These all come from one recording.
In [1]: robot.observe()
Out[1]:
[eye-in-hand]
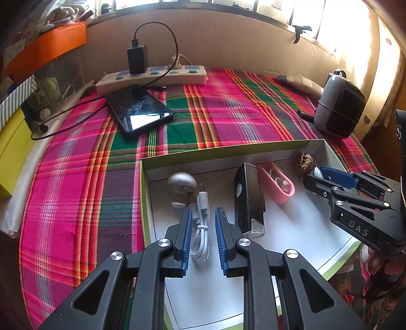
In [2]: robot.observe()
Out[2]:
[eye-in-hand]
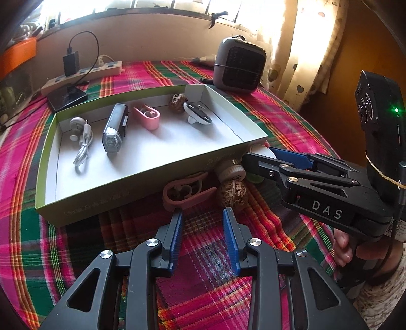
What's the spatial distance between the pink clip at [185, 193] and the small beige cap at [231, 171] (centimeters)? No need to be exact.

I get 4 centimetres.

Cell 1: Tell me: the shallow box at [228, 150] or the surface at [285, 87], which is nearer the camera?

The shallow box at [228, 150] is closer to the camera.

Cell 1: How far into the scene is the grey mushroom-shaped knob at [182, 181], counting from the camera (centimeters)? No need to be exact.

13 centimetres from the camera.

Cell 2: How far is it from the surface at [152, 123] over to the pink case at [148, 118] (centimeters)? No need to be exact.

Looks like 1 centimetre.

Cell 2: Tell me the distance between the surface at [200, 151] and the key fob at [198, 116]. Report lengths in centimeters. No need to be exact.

It's about 5 centimetres.

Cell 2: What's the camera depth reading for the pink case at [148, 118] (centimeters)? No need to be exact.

That's 17 centimetres.

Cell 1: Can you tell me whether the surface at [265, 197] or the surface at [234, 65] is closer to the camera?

Pretty sure it's the surface at [265, 197].

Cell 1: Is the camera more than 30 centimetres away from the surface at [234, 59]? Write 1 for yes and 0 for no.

1

